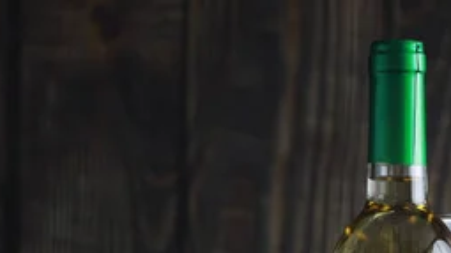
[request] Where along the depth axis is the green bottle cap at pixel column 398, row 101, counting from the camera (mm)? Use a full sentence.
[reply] Seen from the camera, the green bottle cap at pixel column 398, row 101 lies at a depth of 1109 mm.
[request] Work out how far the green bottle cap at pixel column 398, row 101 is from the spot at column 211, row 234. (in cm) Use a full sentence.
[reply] The direct distance between the green bottle cap at pixel column 398, row 101 and the spot at column 211, row 234 works out to 44 cm.
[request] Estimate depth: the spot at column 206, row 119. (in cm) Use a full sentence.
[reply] The spot at column 206, row 119 lies at roughly 152 cm from the camera.
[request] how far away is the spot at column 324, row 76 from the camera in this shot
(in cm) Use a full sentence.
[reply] From where the picture was taken, the spot at column 324, row 76 is about 152 cm away.
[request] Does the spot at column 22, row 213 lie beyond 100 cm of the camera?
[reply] yes
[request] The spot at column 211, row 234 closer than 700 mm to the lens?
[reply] no
